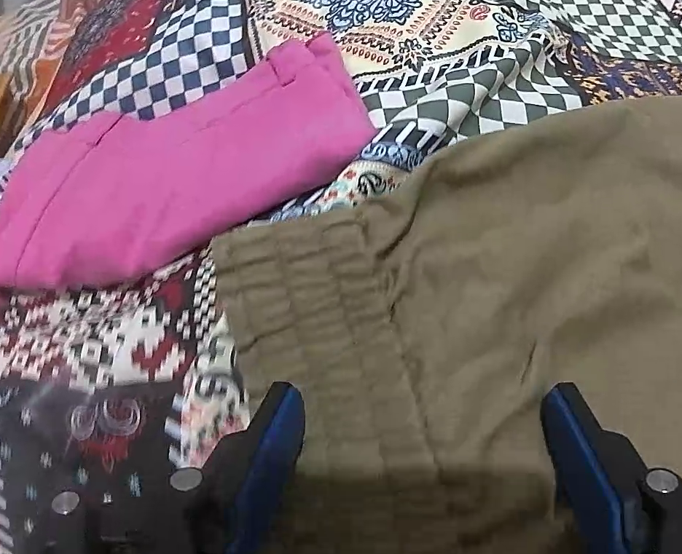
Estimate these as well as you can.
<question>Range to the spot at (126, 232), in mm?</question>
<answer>approx. 218 millimetres</answer>
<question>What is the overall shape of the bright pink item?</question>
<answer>It is a long, roughly rectangular folded strip.</answer>
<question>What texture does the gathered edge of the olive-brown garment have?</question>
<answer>It is puckered and ribbed, with rows of stitching running along it.</answer>
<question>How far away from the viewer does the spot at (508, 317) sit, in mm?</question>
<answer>approx. 129 millimetres</answer>
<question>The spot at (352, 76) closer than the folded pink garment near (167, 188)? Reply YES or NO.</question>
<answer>NO</answer>
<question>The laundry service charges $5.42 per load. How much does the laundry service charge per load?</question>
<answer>$5.42</answer>
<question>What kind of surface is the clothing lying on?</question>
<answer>A colorful patterned fabric</answer>
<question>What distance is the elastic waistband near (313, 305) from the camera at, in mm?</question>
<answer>approx. 129 millimetres</answer>
